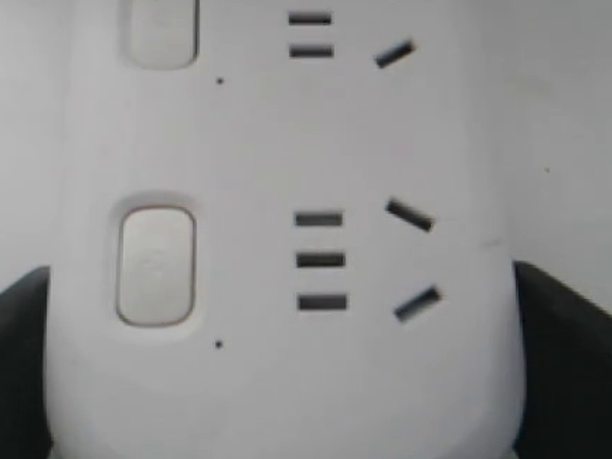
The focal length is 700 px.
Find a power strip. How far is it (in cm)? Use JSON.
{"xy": [282, 318], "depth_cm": 9.8}
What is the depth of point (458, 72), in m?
0.112
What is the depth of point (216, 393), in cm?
9.4
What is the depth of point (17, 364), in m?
0.094
